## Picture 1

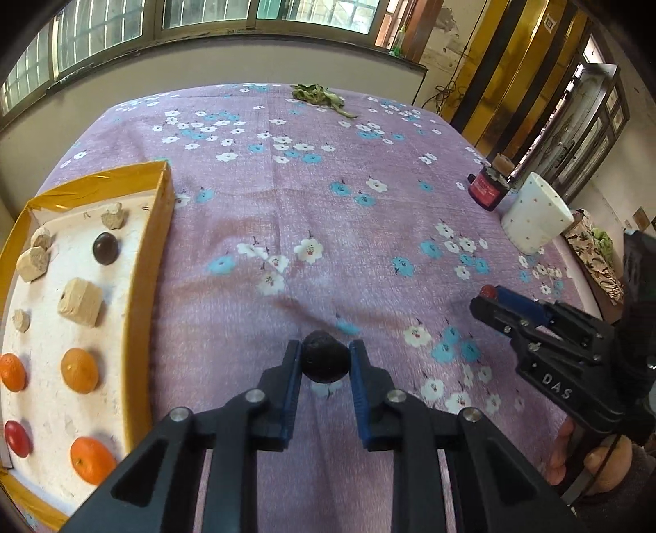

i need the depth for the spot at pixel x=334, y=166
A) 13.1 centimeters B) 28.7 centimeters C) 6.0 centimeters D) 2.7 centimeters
B
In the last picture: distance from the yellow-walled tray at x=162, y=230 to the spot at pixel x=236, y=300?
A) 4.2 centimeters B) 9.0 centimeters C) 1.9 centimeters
B
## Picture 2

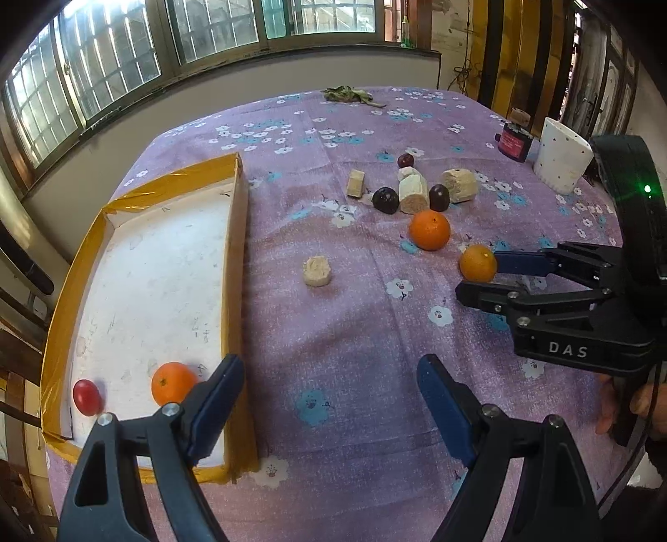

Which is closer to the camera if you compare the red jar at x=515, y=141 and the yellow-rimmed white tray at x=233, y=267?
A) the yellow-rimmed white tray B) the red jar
A
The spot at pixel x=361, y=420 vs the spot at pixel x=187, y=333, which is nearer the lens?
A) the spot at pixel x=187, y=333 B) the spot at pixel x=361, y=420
B
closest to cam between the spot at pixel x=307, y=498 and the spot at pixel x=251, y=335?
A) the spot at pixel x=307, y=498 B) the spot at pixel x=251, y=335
A
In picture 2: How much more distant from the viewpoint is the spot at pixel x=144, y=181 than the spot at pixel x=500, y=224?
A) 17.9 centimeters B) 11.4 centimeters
B
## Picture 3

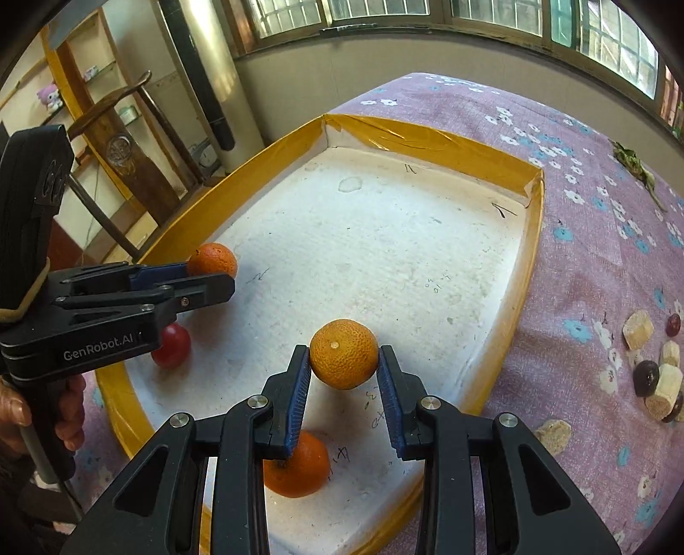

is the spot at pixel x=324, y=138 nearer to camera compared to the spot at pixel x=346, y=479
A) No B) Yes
A
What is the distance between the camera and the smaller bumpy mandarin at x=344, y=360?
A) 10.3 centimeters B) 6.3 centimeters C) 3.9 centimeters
A
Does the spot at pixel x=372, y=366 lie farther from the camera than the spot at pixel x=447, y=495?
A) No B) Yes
B
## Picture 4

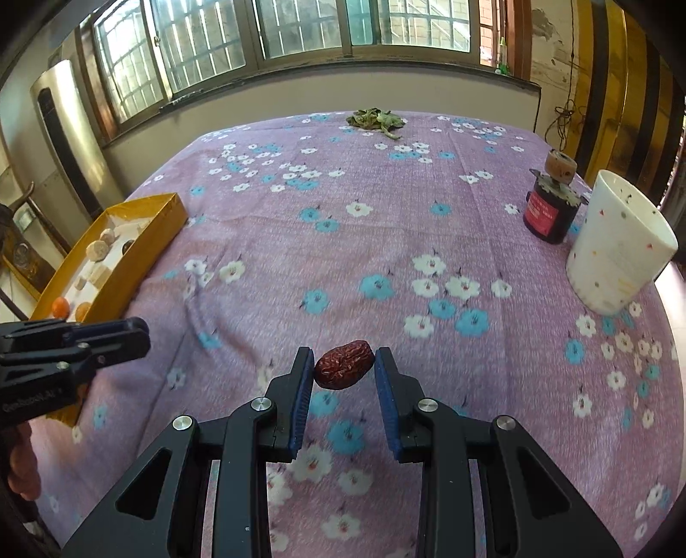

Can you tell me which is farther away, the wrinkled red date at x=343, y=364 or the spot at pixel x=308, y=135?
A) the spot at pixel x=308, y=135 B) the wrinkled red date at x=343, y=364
A
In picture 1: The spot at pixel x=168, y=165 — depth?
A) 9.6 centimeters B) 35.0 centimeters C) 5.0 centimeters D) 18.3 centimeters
D
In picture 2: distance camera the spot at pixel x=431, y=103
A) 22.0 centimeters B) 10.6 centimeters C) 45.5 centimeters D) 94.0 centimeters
C
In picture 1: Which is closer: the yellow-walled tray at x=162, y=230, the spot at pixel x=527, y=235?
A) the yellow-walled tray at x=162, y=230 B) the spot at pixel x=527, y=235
A
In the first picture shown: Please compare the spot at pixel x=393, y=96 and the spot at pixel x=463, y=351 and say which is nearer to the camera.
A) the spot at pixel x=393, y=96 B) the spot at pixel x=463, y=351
B
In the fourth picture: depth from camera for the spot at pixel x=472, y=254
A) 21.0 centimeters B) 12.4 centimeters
A
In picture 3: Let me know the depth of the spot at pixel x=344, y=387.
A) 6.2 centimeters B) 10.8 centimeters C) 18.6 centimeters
B
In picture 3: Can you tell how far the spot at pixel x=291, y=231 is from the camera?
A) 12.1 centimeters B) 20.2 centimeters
B
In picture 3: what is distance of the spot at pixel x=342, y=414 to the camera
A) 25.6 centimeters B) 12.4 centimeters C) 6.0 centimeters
B
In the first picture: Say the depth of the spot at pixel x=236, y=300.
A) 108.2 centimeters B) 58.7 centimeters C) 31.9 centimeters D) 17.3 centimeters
D
